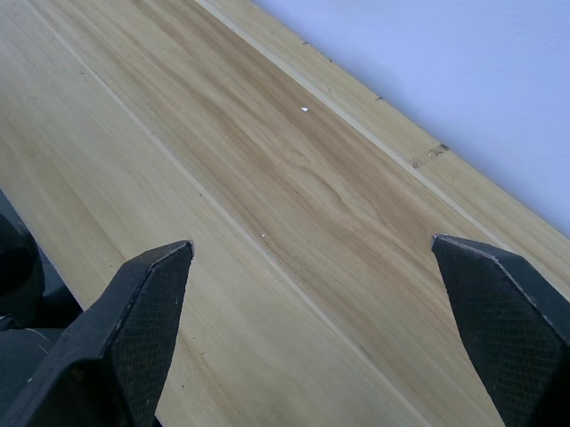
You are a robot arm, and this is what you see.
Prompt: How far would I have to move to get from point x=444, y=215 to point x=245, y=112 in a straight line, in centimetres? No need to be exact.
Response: approx. 19 cm

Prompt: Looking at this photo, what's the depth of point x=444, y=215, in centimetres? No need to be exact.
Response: approx. 28 cm

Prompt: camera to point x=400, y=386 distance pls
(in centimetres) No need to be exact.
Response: approx. 20 cm

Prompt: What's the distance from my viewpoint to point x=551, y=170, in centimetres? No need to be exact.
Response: approx. 27 cm

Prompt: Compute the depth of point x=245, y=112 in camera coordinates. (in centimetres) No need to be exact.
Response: approx. 30 cm

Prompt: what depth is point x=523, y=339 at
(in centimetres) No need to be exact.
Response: approx. 6 cm

